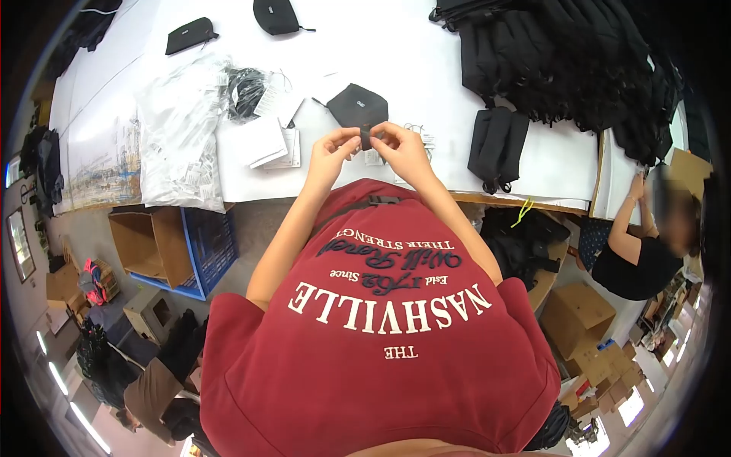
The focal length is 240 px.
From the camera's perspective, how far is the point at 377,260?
230mm

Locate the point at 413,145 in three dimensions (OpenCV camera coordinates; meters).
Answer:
(0.074, -0.128, 0.326)

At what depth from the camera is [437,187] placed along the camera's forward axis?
343mm

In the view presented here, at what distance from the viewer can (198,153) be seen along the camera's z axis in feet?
1.498

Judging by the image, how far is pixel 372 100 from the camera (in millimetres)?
405

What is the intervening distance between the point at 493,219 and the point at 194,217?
4.764ft

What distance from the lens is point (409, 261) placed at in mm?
234

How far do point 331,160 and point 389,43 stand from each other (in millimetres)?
369

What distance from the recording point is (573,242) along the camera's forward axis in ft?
2.673

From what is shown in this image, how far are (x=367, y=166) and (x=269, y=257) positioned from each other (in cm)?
31.0

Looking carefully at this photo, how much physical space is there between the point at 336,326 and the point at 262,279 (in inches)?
9.14

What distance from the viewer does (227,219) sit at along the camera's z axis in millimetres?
1414

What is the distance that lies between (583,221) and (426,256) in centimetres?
115.5

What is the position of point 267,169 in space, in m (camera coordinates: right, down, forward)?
(-0.240, -0.157, 0.539)

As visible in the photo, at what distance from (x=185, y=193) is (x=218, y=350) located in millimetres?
500

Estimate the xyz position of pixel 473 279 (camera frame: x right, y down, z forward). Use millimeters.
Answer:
(108, 46, 209)

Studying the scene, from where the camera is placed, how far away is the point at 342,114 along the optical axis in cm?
43.3

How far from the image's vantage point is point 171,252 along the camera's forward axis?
86.7cm
